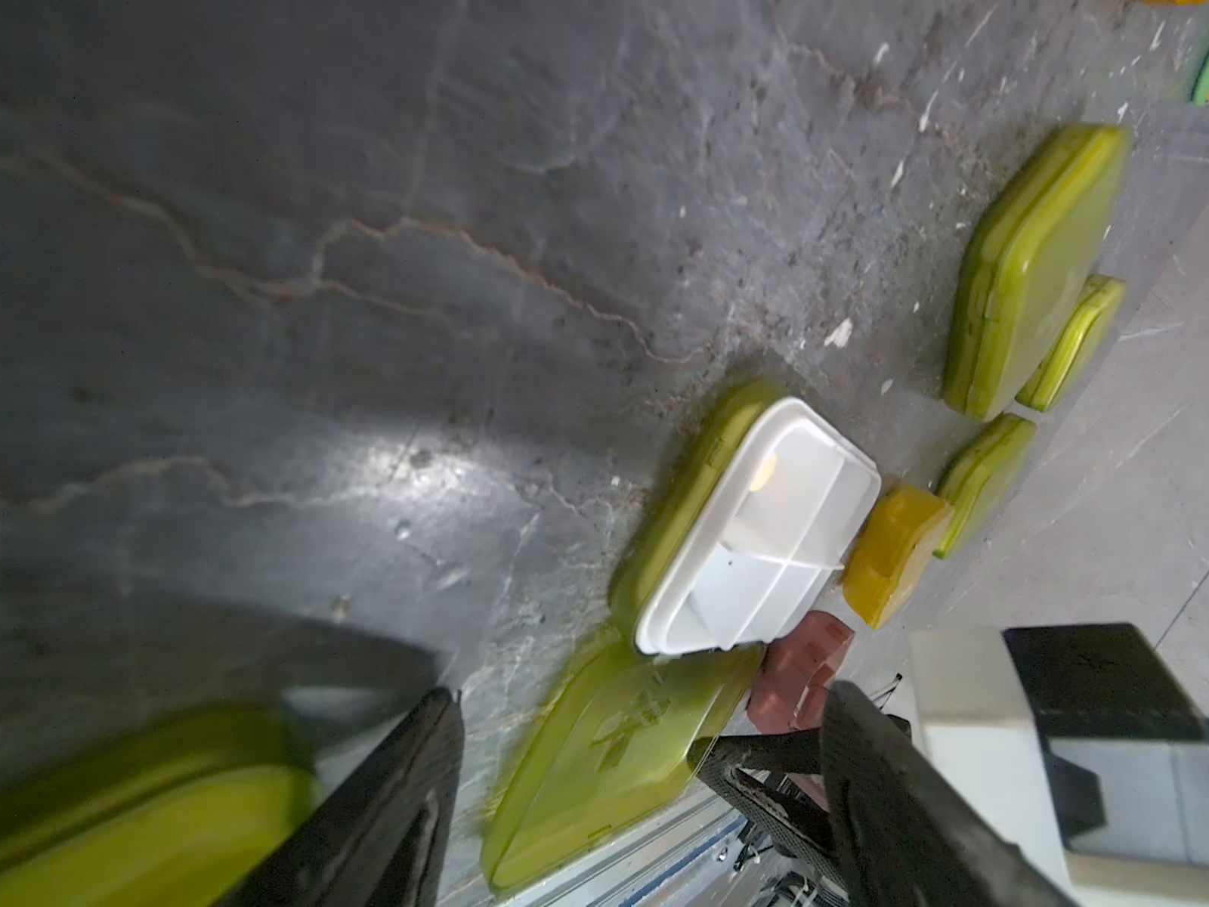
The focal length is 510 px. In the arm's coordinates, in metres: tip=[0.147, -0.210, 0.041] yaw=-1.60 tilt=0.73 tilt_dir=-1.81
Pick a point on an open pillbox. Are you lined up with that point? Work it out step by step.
Open pillbox: pixel (765, 534)
Where the gripper would land if lowered vertically: (557, 620)
Offset right in the picture: about 0.050 m
Offset up in the picture: about 0.005 m
Picture right, in the arm's axes = (cos(yaw), sin(yaw)) = (cos(-1.60), sin(-1.60)) = (-0.029, -1.000)
Picture up, in the arm's axes = (-sin(yaw), cos(yaw)) = (1.000, -0.029)
Move = offset right * picture right + offset up * picture up = 0.050 * (-0.029, -1.000) + 0.005 * (1.000, -0.029) = (0.004, -0.050) m
Goal = tip + move = (0.147, -0.210) + (0.004, -0.050) = (0.151, -0.260) m
Length of the move = sqrt(0.004^2 + (-0.050)^2) = 0.050 m
Lined up (within 0.02 m)? 0.050 >= 0.02, so no
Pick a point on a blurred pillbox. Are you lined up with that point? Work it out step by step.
Blurred pillbox: pixel (112, 801)
Where the gripper would land if lowered vertically: (557, 620)
Offset right in the picture: about -0.061 m
Offset up in the picture: about 0.030 m (as if seen from straight overhead; perspective puts the point's pixel below the landing spot)
Picture right, in the arm's axes = (cos(yaw), sin(yaw)) = (cos(-1.60), sin(-1.60)) = (-0.029, -1.000)
Picture up, in the arm's axes = (-sin(yaw), cos(yaw)) = (1.000, -0.029)
Move = offset right * picture right + offset up * picture up = -0.061 * (-0.029, -1.000) + 0.030 * (1.000, -0.029) = (0.032, 0.060) m
Goal = tip + move = (0.147, -0.210) + (0.032, 0.060) = (0.179, -0.150) m
Length of the move = sqrt(0.032^2 + 0.060^2) = 0.068 m
Lined up (within 0.02 m)? 0.068 >= 0.02, so no
